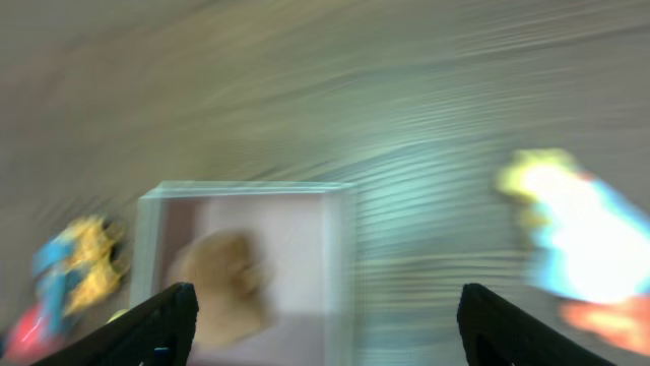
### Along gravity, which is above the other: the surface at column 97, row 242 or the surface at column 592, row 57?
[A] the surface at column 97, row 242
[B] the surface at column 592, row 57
A

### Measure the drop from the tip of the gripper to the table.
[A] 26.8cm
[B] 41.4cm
A

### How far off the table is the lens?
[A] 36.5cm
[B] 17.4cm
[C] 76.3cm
A

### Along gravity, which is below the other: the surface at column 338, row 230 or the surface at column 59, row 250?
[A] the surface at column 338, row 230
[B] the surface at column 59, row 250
A

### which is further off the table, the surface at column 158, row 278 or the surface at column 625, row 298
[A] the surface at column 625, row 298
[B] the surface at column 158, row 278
B

